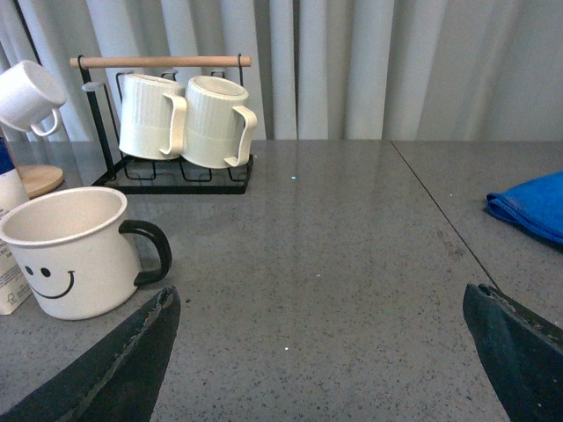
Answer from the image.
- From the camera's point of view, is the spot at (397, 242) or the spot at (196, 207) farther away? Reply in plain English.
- I think the spot at (196, 207).
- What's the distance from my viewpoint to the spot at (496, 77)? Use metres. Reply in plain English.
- Its depth is about 0.688 m.
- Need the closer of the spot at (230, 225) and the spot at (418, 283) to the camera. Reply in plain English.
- The closer one is the spot at (418, 283).
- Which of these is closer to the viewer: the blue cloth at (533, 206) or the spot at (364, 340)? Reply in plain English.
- The spot at (364, 340) is the nearer one.
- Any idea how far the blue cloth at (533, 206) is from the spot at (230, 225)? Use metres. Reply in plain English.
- Just about 0.370 m.
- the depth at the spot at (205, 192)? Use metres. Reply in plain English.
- The spot at (205, 192) sits about 0.512 m away.
